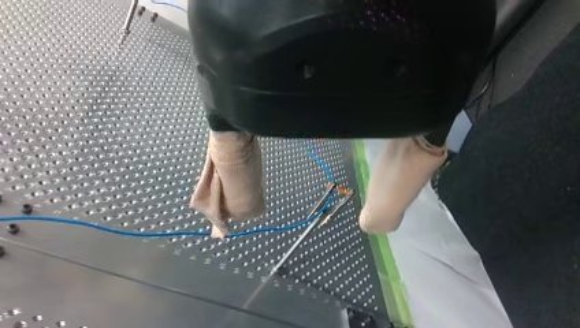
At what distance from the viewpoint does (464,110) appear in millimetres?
1560

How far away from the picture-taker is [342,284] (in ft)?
2.07

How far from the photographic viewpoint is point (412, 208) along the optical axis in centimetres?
97.2

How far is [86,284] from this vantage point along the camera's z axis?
16.71 inches

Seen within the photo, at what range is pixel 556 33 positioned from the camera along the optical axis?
128.1 centimetres

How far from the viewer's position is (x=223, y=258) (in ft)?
1.79

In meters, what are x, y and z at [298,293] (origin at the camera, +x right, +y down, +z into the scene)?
(0.006, 0.160, 0.571)

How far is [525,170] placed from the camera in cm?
96.5

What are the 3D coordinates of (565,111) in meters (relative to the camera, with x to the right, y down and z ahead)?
(0.599, -0.145, 0.922)

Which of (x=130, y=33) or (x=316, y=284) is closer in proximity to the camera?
(x=316, y=284)

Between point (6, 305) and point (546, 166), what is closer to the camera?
point (6, 305)

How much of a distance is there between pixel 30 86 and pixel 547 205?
3.234 feet

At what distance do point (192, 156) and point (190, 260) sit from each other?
0.21 meters

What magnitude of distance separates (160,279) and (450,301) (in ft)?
1.76

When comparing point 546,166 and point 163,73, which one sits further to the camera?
point 546,166

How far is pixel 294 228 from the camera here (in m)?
0.67

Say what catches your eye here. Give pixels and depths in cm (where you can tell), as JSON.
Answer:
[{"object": "slim metal post", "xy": [294, 246]}, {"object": "perforated metal table", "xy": [84, 103], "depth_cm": 62.4}, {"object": "thin blue cable", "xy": [137, 234]}]

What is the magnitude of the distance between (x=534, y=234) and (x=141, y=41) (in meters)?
0.92
